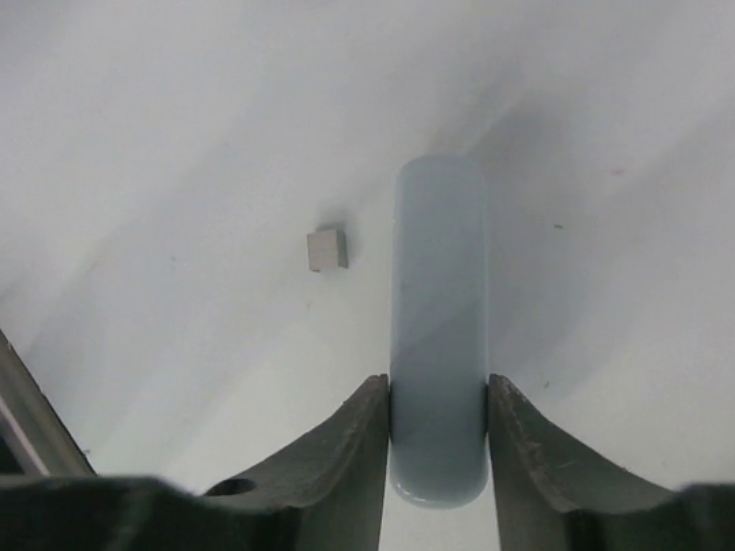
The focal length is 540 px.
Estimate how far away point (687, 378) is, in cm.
17.7
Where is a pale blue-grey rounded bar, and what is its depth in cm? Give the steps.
Pixel: (441, 283)
Edge pixels: (438, 156), (438, 506)
Apparent size = 506 - 156 = 350 px
True size ~ 9.8 cm
Depth = focal length * true size / apparent size = 540 * 9.8 / 350 = 15.1 cm
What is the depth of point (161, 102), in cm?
23.1
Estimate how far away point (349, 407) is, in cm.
11.2
